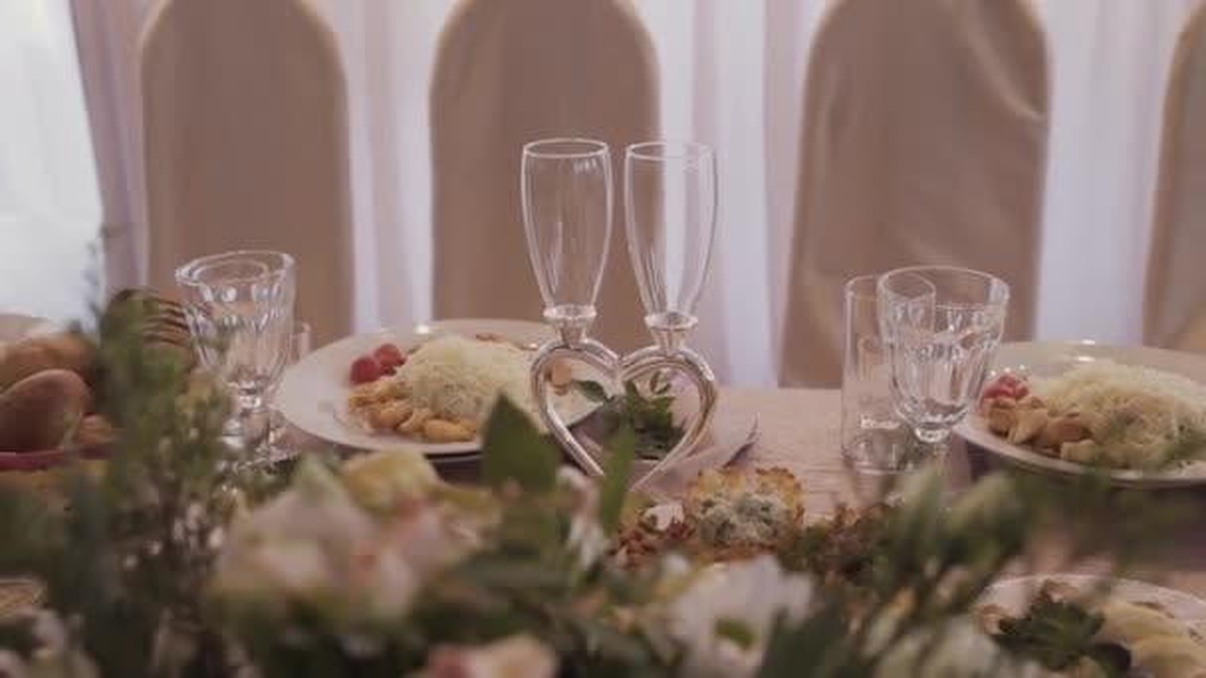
Quick check: width of the short drinking glass at (x=242, y=330)?
A. 0.03 m
B. 0.07 m
B
The clear wine glass at (x=671, y=260) less wide than 0.1 m?
A. No
B. Yes
B
From the camera's point of view, which is nearer: the clear wine glass at (x=671, y=260) or the white dinner plate at (x=332, y=363)?
A. the white dinner plate
B. the clear wine glass
B
